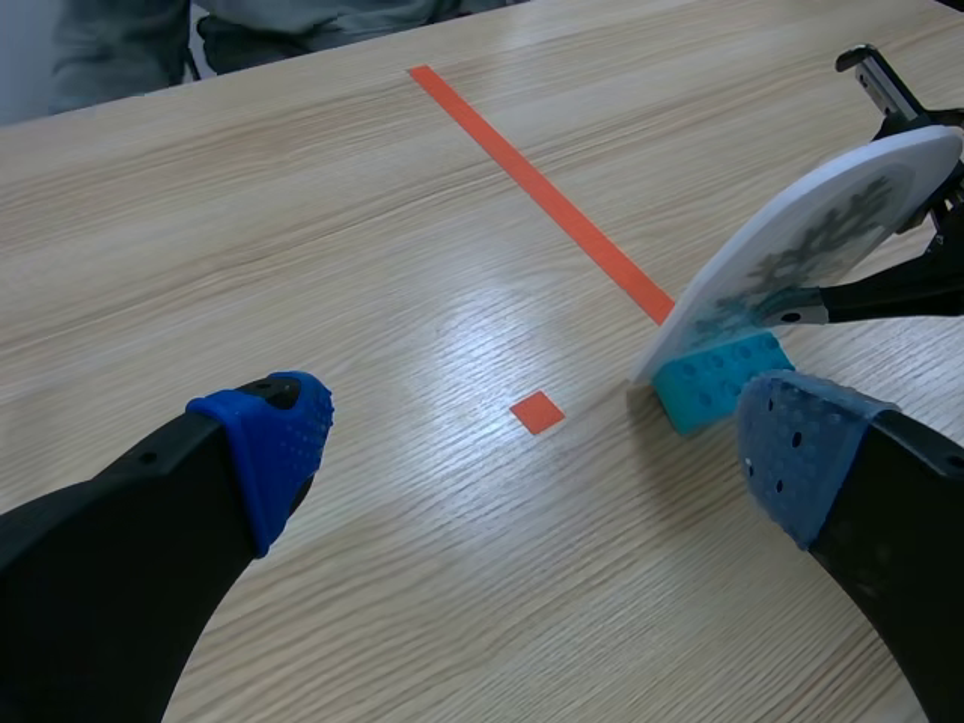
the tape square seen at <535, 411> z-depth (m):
0.283
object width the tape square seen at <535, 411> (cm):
1.8
